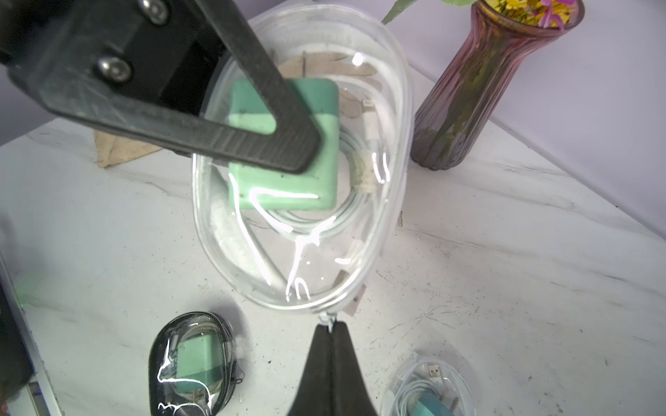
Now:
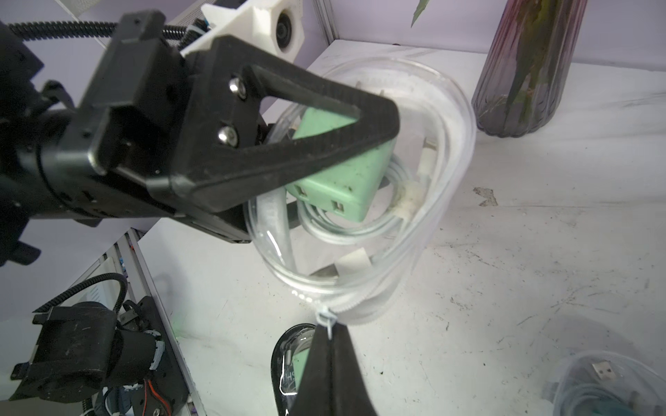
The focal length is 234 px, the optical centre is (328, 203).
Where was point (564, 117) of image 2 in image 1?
[468, 164]
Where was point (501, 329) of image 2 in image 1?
[377, 332]
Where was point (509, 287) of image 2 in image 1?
[392, 298]
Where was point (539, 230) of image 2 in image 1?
[425, 255]
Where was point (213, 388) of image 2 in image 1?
[70, 368]
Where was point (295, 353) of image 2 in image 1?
[182, 339]
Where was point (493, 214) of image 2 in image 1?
[396, 233]
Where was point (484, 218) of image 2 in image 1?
[389, 236]
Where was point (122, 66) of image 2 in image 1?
moved
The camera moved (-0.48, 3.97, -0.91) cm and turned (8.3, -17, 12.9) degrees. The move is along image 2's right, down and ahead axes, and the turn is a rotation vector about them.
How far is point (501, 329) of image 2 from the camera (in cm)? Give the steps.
Same point in image 1: (377, 332)
Lens distortion: small, but non-square pixels can throw off triangulation
Estimated depth ≈ 24.3 cm
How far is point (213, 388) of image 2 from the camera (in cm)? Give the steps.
Same point in image 1: (70, 368)
Lens distortion: small, but non-square pixels can throw off triangulation
Estimated depth ≈ 31.0 cm
